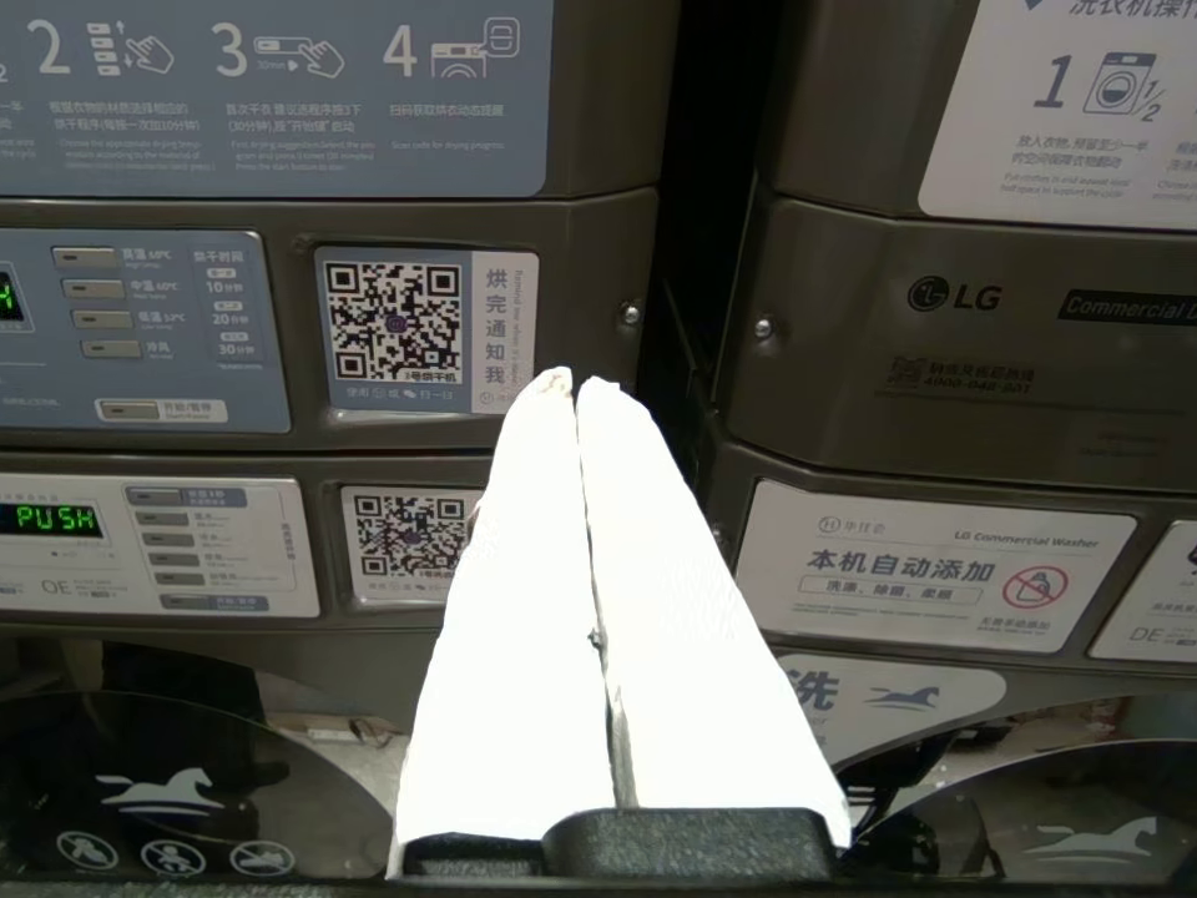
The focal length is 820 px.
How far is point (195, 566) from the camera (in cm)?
47.0
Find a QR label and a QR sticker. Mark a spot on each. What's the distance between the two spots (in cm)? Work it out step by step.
QR label: pixel (402, 519), depth ≈ 45.7 cm
QR sticker: pixel (395, 301), depth ≈ 37.7 cm
Gap across the image ≈ 10.7 cm
Depth gap = 45.7 - 37.7 = 8.0 cm
Distance = sqrt(gap across the image^2 + depth gap^2) = sqrt(10.7^2 + 8.0^2) = 13.4 cm
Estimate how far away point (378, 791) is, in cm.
62.6
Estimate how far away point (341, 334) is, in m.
0.387
